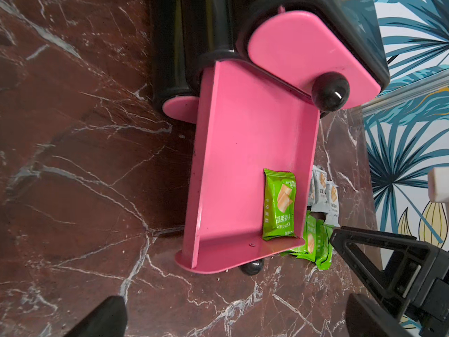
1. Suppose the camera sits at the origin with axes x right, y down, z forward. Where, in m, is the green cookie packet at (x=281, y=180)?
0.057, 0.010, 0.288
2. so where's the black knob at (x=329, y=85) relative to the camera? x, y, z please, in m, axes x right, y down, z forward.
0.078, -0.067, 0.192
